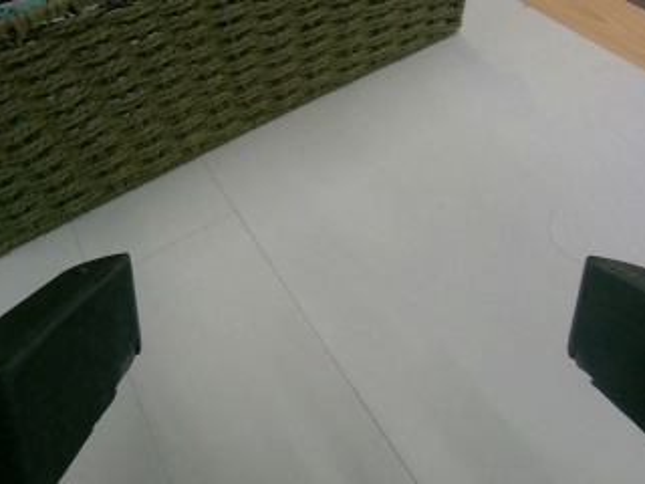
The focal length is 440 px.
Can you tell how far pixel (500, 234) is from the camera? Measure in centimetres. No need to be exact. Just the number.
25
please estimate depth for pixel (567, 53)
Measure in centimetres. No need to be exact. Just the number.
33
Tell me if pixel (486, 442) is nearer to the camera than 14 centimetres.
Nope.
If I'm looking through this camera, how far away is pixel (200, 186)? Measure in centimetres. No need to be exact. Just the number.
28
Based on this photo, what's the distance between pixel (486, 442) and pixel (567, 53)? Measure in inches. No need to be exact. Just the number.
11
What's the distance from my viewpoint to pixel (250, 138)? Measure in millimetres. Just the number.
299
